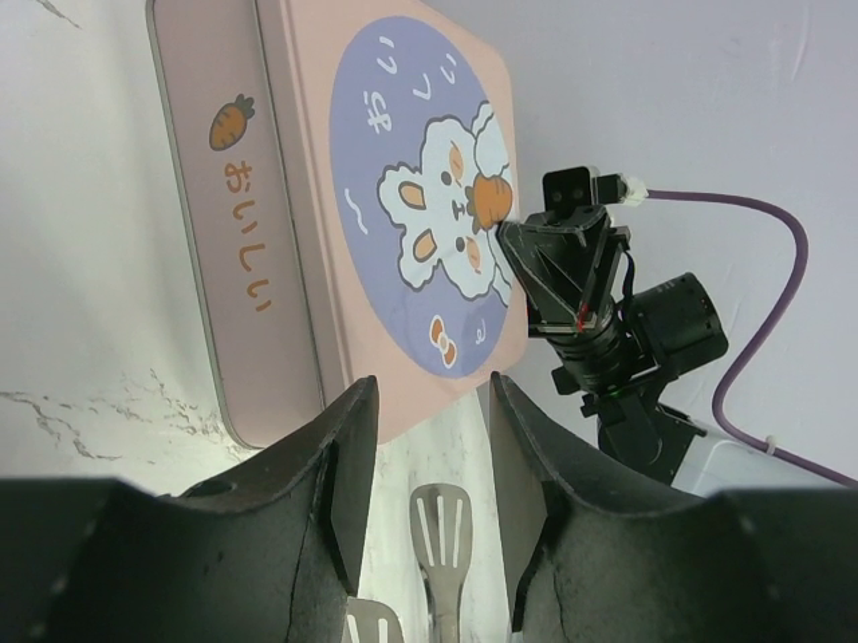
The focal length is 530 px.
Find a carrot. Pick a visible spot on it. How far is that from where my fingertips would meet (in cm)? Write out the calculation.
Where the fingertips would meet: at (430, 389), depth ≈ 14.9 cm
Carrot: at (228, 130), depth ≈ 17.1 cm
Forward = object depth - fingertip depth = 17.1 - 14.9 = 2.2 cm
Right of the fingertips ≈ -6.7 cm
Down from the fingertips ≈ -8.2 cm
Distance = √(forward² + right² + down²) = √(2.2² + (-6.7)² + (-8.2)²) = 10.8 cm
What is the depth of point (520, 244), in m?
0.305
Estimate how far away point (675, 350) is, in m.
0.390
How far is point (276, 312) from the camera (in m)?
0.169
